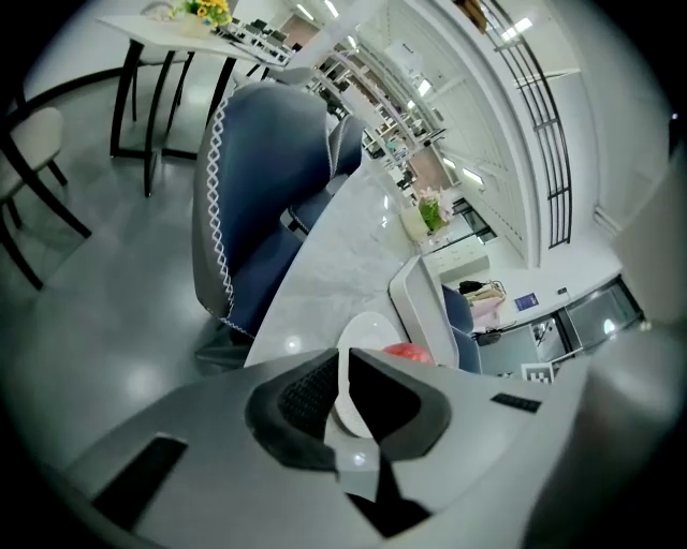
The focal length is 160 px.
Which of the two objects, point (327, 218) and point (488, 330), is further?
point (488, 330)

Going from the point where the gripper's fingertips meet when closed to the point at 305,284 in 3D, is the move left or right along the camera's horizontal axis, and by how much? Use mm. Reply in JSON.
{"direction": "left", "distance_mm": 46}

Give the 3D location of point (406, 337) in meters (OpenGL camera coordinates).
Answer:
(0.121, -0.122, -0.284)

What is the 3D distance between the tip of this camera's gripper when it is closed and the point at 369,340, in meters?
0.106

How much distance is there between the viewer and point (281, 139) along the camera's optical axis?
0.182 metres

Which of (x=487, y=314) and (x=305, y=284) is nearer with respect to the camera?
(x=305, y=284)

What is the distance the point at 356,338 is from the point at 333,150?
0.515 meters

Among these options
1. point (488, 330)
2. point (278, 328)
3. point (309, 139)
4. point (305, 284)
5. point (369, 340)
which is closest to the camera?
point (278, 328)

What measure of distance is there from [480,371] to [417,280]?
20.76 inches

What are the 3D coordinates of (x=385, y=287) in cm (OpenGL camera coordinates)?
(8.0, -2.8, -29.3)

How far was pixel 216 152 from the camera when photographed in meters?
0.099

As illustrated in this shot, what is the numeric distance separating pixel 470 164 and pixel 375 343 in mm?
5849

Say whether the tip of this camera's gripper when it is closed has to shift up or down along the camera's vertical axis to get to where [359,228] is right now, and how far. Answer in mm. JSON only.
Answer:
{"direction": "up", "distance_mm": 136}

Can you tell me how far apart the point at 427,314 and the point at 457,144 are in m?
5.891

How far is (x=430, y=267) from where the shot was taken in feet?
2.336

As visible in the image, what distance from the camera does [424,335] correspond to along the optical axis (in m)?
0.267

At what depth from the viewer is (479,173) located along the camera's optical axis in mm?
3219

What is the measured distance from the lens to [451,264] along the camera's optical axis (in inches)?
148.02

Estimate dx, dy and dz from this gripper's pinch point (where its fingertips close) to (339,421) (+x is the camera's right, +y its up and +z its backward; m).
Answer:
(-0.010, -0.095, -0.018)

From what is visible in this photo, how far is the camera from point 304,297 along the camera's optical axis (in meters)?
0.160

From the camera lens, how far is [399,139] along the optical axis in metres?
2.111

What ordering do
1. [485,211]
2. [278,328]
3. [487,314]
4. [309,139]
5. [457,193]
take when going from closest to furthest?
[278,328]
[309,139]
[487,314]
[485,211]
[457,193]

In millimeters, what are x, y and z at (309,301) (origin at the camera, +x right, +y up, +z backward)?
(-33, -30, -163)

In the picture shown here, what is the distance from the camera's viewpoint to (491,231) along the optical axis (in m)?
4.162

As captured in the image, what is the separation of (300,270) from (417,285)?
332 mm

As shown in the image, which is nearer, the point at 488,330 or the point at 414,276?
the point at 414,276

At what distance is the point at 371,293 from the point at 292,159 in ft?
0.851
